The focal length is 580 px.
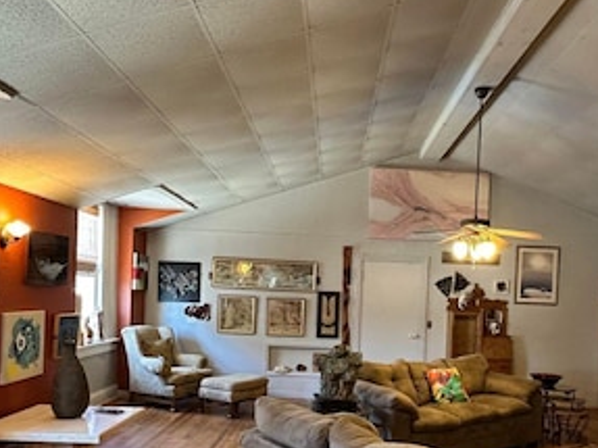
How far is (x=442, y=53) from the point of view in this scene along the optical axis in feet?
13.8

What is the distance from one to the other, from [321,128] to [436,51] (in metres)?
1.62

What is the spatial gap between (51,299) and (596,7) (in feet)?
16.6

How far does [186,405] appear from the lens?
7049mm

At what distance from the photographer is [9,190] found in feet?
16.5

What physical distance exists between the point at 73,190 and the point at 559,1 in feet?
13.9

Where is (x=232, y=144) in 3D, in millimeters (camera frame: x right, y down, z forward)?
(-538, -640, 5238)

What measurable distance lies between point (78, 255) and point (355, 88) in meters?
3.83

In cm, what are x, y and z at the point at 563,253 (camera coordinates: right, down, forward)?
(361, 41, 760)

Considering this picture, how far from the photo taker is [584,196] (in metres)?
7.16

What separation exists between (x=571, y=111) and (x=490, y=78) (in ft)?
3.53

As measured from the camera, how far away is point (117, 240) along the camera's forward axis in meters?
7.73

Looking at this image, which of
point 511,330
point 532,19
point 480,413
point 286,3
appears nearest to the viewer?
point 286,3

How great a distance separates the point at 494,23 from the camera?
3.80 meters

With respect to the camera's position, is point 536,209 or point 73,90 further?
point 536,209

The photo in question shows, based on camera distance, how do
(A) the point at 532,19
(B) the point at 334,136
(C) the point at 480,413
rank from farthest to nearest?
(B) the point at 334,136
(C) the point at 480,413
(A) the point at 532,19

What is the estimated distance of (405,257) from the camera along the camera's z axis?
7.82 meters

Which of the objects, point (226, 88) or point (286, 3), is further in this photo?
point (226, 88)

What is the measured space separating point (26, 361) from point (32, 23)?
3.50 metres

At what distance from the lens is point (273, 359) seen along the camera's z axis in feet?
25.7

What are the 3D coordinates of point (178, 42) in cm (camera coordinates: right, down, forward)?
(-57, -86, 308)

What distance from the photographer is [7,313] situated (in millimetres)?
4950

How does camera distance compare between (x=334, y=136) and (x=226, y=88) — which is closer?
(x=226, y=88)
